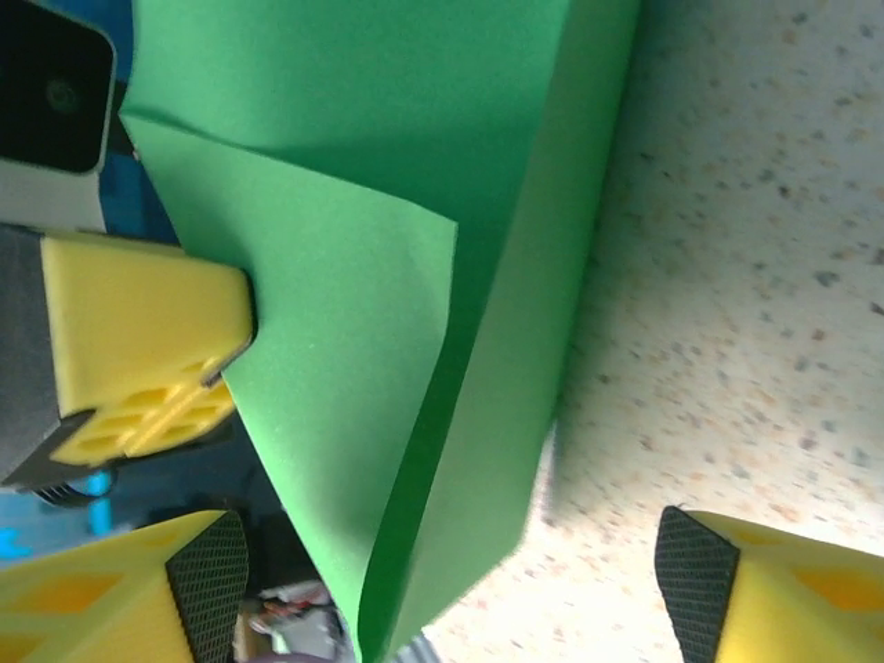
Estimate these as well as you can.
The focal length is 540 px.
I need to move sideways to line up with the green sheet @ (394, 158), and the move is 0.011 m to the left.
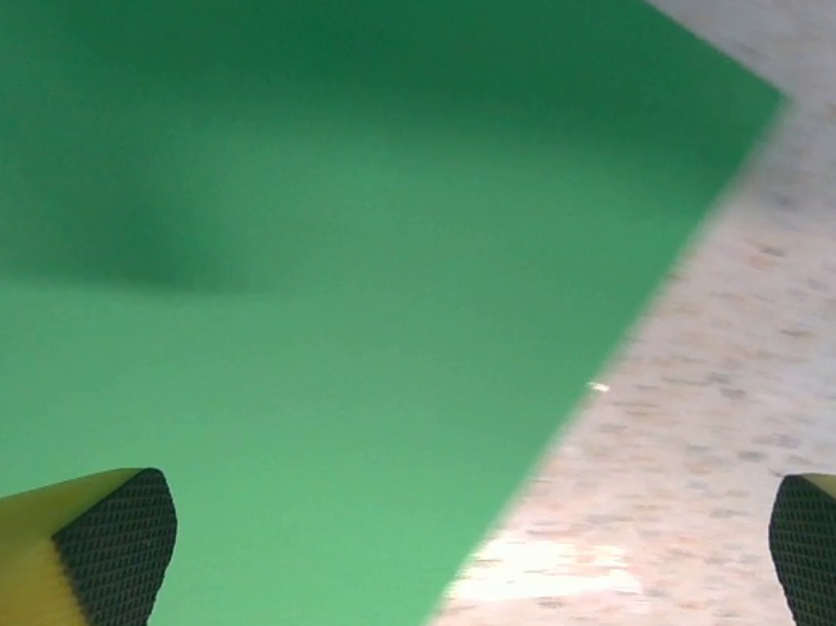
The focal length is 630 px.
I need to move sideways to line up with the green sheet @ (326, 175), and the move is 0.027 m to the left.
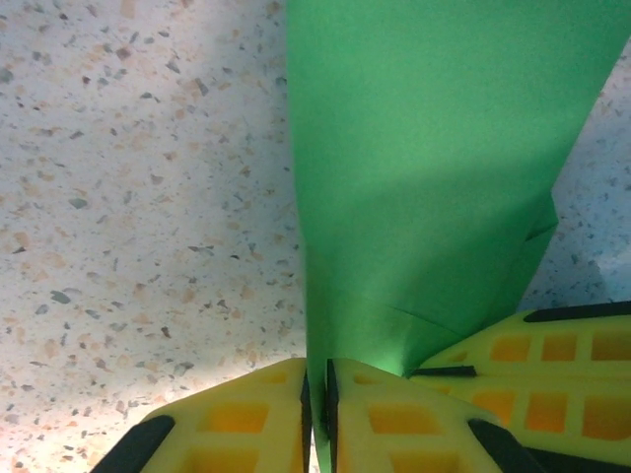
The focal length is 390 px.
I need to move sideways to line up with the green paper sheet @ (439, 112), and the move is 0.033 m to the right.
